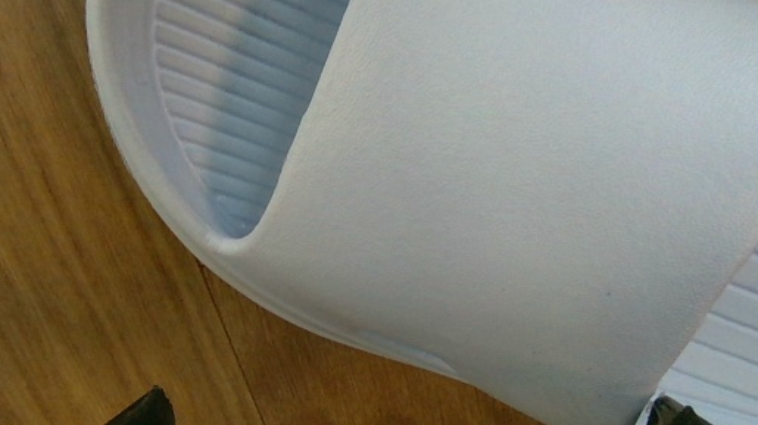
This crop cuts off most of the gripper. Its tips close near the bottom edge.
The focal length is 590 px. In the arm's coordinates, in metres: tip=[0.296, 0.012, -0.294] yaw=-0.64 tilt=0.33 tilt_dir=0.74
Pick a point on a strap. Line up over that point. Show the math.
Strap: pixel (517, 177)
Where the gripper would land: (393, 377)
Error right in the image ≈ 0.014 m
Error up in the image ≈ 0.039 m
Image right, in the arm's axes = (cos(yaw), sin(yaw)) = (cos(-0.64), sin(-0.64)) = (0.802, -0.597)
Image up, in the arm's axes = (-sin(yaw), cos(yaw)) = (0.597, 0.802)
Move = error right * image right + error up * image up = 0.014 * (0.802, -0.597) + 0.039 * (0.597, 0.802) = (0.035, 0.023) m
Target = tip + move = (0.296, 0.012) + (0.035, 0.023) = (0.331, 0.035) m
Distance to move = sqrt(0.035^2 + 0.023^2) = 0.042 m
Already lined up (within 0.02 m)? 0.042 >= 0.02, so no
